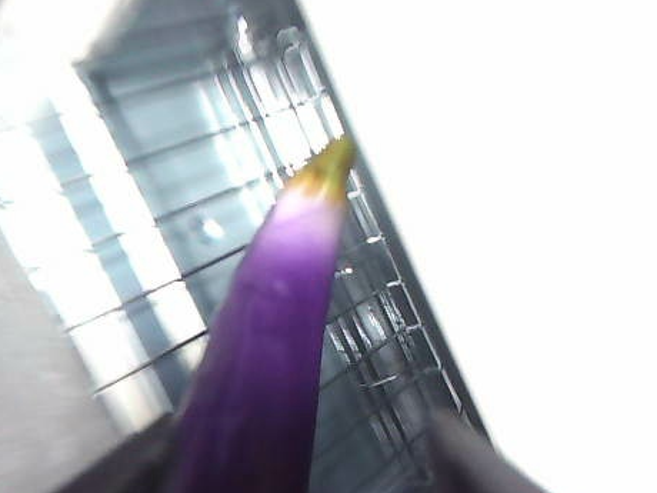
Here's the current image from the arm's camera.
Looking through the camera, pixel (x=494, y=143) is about 19.3 cm away.
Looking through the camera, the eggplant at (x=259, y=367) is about 12.6 cm away.
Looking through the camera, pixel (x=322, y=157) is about 19.6 cm away.
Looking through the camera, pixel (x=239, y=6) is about 26.0 cm away.
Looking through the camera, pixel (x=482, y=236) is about 20.6 cm away.
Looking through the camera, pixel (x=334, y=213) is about 17.0 cm away.
